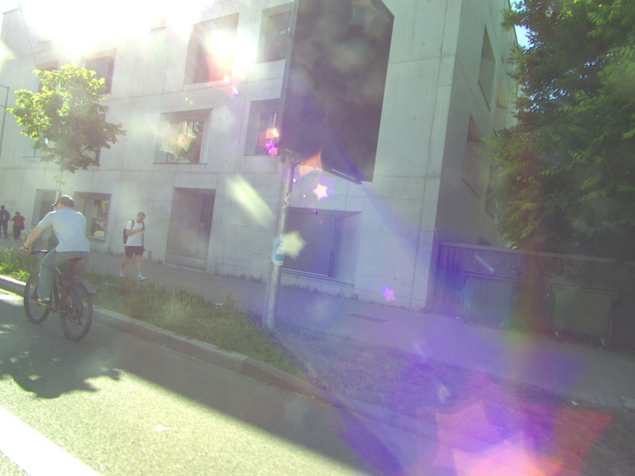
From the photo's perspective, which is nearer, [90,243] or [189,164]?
[90,243]

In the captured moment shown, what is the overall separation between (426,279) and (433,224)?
145cm

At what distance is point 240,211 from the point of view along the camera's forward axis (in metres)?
14.3

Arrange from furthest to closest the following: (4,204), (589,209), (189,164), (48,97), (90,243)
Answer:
1. (4,204)
2. (189,164)
3. (48,97)
4. (589,209)
5. (90,243)

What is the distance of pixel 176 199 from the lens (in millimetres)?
16489

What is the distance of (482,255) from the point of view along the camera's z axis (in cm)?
1032

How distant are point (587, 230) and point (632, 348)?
369 cm

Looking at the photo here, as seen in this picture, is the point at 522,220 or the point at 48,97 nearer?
the point at 522,220

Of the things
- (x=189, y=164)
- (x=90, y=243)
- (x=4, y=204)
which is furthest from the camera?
(x=4, y=204)

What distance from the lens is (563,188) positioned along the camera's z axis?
7.44m

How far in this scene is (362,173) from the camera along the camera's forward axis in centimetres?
692

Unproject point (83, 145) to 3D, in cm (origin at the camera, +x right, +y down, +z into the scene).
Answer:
(-577, -219, 1005)

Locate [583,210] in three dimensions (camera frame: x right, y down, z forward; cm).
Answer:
(479, -48, 685)

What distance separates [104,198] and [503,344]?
18834mm

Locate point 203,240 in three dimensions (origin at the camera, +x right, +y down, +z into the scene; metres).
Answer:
(-5.08, 0.11, 17.72)

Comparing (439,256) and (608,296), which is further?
(439,256)

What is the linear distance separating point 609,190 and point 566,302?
10.3ft

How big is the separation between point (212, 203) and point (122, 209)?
402cm

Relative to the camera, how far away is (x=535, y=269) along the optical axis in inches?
378

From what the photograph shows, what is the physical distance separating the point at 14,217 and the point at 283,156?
20.6 metres

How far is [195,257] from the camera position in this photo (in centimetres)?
1673

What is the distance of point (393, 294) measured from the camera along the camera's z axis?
1092cm

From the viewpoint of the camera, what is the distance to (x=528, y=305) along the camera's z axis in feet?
31.6
